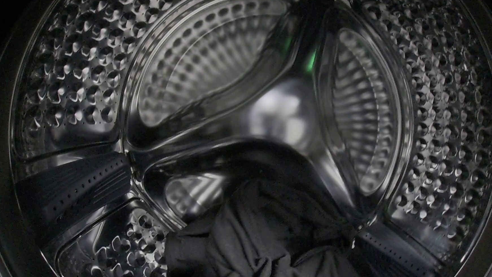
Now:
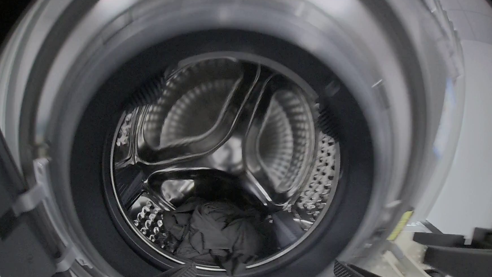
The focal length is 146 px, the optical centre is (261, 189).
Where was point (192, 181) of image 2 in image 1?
[216, 177]
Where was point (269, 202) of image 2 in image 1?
[350, 208]
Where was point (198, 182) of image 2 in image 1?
[227, 177]
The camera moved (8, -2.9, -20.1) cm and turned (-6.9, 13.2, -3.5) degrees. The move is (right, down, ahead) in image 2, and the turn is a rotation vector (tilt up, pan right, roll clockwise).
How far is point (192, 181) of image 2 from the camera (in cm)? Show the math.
Match in image 1: (216, 177)
Lens distortion: small
With the camera's turn undone = (216, 177) rotated by (6.9, -13.2, 3.5) degrees = (176, 152)
Parallax in y = 152 - 181 = -29 px
Pixels from centre = 152 - 189 = -37 px
Depth = (focal length * move down - pixels from centre * move ahead) / parallax = (146 * (-2.9) - (-37) * (-20.1)) / (-29) = (-423.4 - 743.7) / (-29) = -1167.1 / (-29) = 40.2 cm
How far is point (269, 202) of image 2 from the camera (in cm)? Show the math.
Match in image 1: (350, 208)
Lens distortion: too large to triangulate
Estimated depth ≈ 48.4 cm
